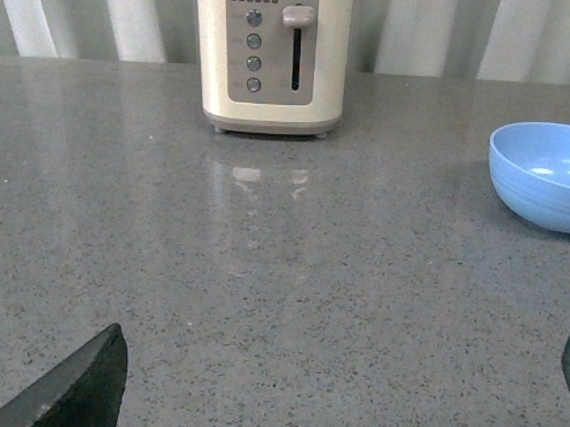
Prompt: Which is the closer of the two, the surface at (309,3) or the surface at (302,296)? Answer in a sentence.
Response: Between the surface at (309,3) and the surface at (302,296), the one closer to the camera is the surface at (302,296).

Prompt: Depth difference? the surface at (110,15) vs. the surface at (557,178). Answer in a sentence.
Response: From the camera, the surface at (110,15) is more distant than the surface at (557,178) by 32.6cm.

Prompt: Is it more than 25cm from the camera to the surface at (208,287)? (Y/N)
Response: Y

